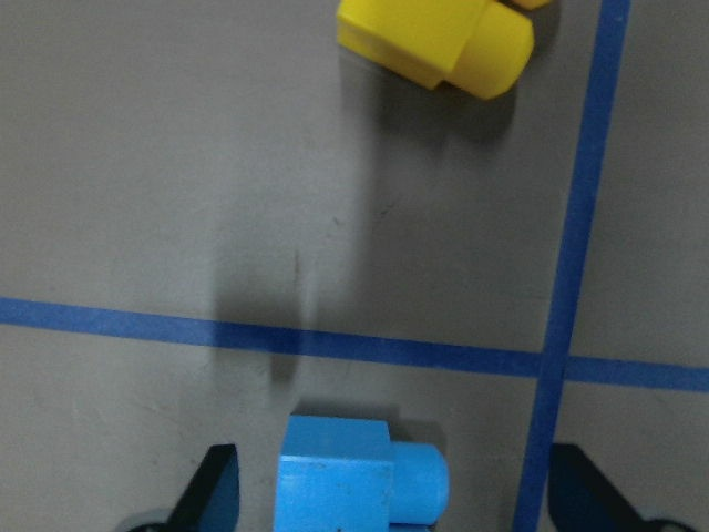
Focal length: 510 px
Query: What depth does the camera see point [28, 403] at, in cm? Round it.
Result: roughly 19cm
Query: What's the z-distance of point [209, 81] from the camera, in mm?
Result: roughly 177mm
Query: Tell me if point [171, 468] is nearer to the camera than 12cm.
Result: no
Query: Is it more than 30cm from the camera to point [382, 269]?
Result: no
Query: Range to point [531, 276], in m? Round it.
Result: roughly 0.19m
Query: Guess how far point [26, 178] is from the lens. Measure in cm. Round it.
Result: roughly 18cm
